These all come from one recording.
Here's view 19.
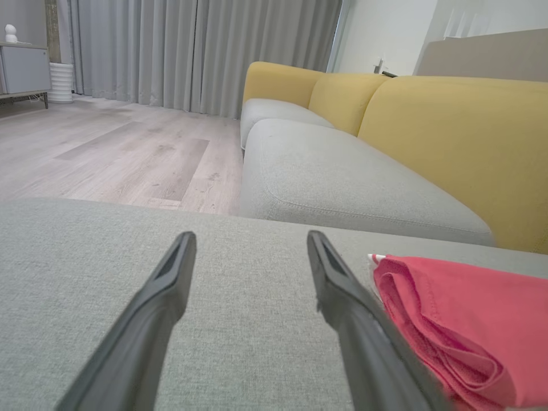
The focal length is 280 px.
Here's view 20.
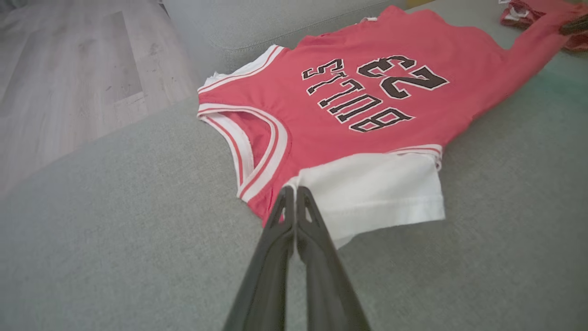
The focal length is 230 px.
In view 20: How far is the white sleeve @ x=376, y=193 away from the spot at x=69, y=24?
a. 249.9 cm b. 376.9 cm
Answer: a
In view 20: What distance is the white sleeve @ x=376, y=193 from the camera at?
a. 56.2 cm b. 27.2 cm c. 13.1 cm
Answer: c
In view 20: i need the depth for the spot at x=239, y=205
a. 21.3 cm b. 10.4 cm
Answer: a
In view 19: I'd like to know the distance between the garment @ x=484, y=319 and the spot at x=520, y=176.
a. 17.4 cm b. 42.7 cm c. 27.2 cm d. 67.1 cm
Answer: d
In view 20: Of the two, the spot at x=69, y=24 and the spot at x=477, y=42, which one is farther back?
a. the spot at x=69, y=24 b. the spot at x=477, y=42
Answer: a
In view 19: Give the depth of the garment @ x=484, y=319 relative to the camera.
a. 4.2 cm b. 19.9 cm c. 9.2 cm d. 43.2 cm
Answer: b
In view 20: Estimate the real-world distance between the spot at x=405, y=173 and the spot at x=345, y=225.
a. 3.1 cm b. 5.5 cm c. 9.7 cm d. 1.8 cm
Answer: b
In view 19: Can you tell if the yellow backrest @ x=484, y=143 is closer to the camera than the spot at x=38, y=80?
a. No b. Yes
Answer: b
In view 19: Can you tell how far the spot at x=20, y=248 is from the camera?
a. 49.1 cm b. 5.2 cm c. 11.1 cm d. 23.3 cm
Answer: d
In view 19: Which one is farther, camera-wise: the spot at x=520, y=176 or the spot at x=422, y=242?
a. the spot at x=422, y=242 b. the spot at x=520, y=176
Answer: b
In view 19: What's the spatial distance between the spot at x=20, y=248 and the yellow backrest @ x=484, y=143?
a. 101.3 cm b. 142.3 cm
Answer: a
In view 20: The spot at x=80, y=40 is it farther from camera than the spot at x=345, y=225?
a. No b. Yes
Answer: b
